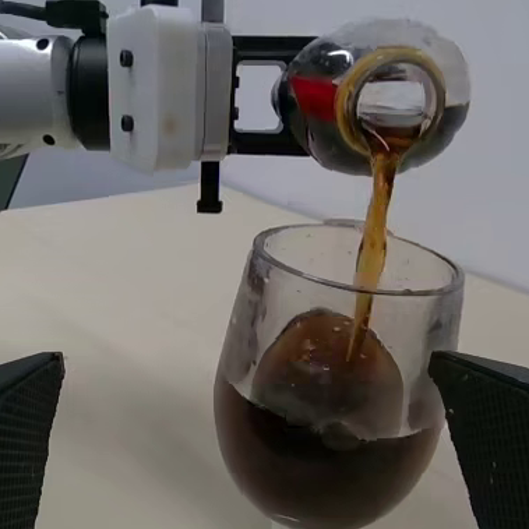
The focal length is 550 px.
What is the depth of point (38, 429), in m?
0.087
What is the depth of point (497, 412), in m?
0.082
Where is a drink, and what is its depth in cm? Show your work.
Position in the image: (317, 452)
Edges: (265, 354), (383, 512)
Size in pixels = √((383 - 265)² + (512 - 354)²) = 197 px
Real size ≈ 5.5 cm
Depth = focal length · real size / size in pixels = 550 · 5.5 / 197 = 15.4 cm
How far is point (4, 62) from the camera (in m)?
0.218
